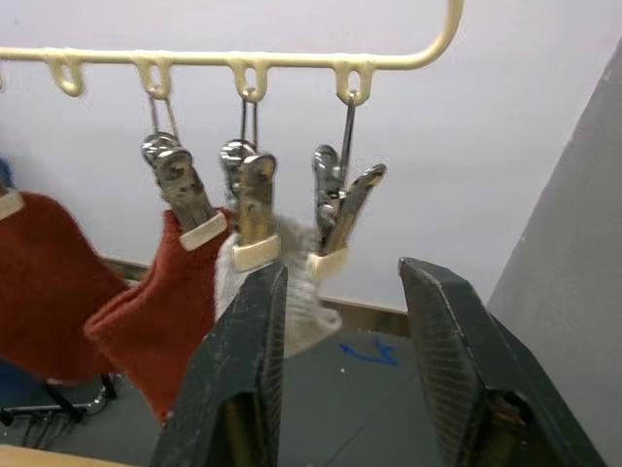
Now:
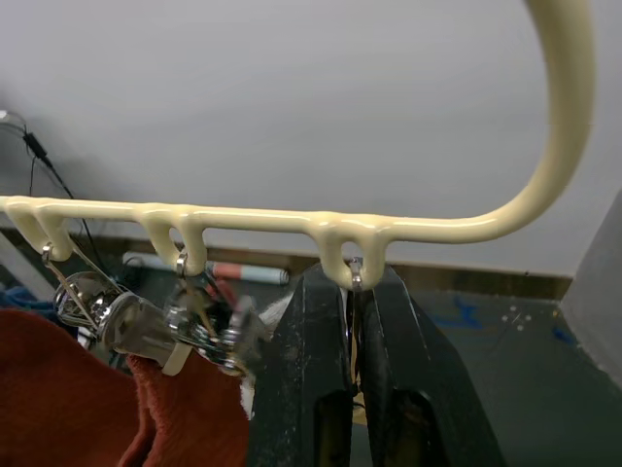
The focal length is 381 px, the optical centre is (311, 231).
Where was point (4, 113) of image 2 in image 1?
out of view
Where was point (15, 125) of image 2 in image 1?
out of view
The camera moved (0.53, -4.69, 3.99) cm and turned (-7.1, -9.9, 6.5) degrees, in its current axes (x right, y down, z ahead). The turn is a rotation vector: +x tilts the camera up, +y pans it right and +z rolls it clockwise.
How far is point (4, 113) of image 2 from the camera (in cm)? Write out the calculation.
In image 1: out of view, so can't triangulate
Depth by eye ≈ 86.3 cm
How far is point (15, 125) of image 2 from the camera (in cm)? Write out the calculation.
In image 1: out of view, so can't triangulate
Depth by eye ≈ 87.6 cm
